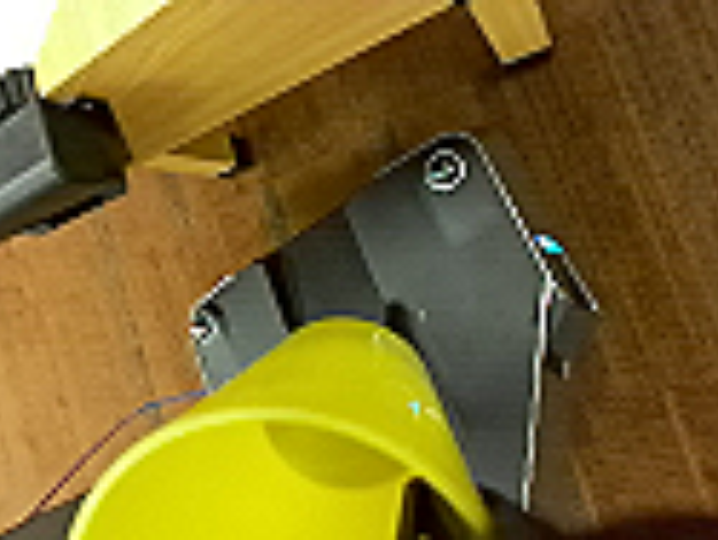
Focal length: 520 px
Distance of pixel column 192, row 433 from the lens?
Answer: 5.0 in
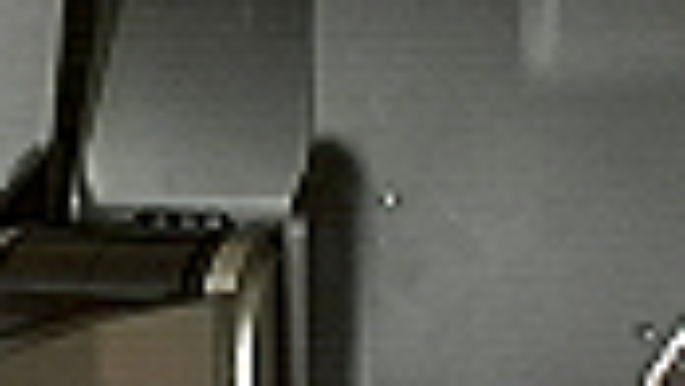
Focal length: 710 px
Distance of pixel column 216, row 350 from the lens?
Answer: 14.3 in
